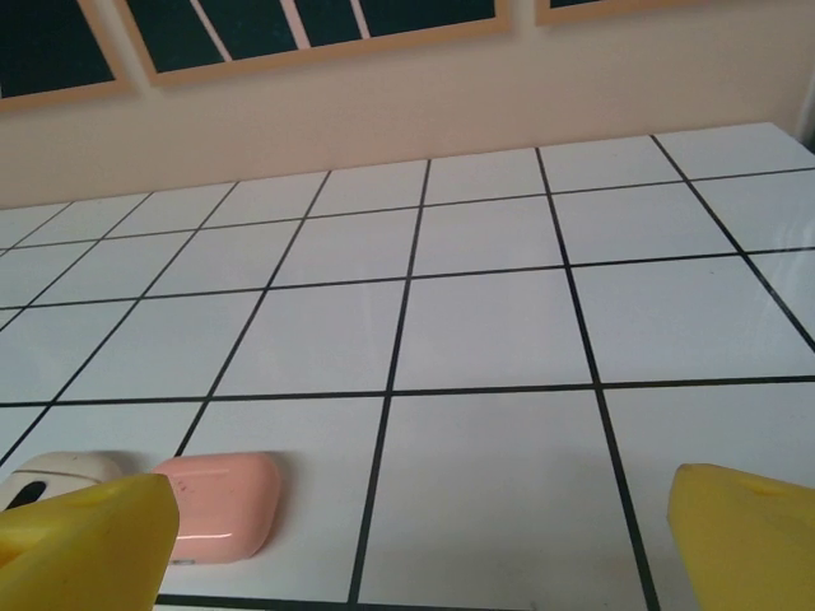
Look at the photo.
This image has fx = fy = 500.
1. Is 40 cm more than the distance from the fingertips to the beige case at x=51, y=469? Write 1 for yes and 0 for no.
1
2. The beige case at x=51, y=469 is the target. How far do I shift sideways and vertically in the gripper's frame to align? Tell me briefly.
Shift 16.1 cm left and 9.0 cm down.
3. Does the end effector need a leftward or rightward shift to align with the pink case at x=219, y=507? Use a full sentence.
The lateral correction needed for the pink case at x=219, y=507 is to the left.
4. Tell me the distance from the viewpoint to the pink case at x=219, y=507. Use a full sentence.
From the viewpoint of this photo, the pink case at x=219, y=507 is 19.1 cm away.
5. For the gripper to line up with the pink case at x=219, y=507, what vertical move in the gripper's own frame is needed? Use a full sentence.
To bring the jaws onto the pink case at x=219, y=507 vertically in the wrist view, the gripper should travel 8.0 cm down.
